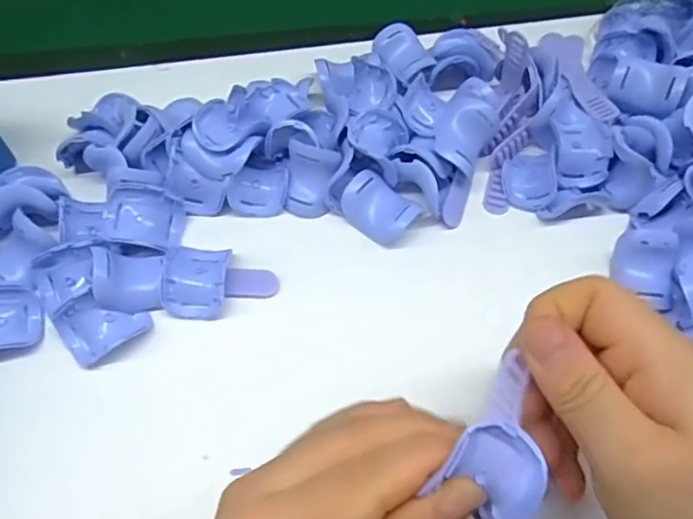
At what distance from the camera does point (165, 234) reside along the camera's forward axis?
1.047ft

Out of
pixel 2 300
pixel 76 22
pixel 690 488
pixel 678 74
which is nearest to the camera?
pixel 690 488

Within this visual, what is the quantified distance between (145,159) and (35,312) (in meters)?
0.092

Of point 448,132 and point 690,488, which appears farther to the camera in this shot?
point 448,132

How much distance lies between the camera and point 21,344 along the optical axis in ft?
0.949

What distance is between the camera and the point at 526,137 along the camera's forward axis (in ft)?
1.133

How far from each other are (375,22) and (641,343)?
850mm

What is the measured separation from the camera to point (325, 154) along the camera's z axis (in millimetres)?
320

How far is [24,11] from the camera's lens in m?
0.848

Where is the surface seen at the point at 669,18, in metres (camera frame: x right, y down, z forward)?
(0.205, -0.153, 0.377)

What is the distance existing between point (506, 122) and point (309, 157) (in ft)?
0.385

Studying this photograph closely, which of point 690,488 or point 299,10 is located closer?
point 690,488

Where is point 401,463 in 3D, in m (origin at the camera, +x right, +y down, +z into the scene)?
(0.017, 0.064, 0.189)

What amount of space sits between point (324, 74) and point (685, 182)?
0.208 m

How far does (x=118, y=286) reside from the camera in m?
0.289

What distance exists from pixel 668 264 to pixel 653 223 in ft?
0.098

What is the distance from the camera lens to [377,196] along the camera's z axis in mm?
324

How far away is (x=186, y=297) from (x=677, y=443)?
8.63 inches

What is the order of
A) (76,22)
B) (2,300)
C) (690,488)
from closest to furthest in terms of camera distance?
1. (690,488)
2. (2,300)
3. (76,22)

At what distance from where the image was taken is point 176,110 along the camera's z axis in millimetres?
354

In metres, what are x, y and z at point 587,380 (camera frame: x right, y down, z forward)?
(0.079, 0.040, 0.196)

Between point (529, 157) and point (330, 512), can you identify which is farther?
point (529, 157)

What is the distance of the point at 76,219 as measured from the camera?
319mm
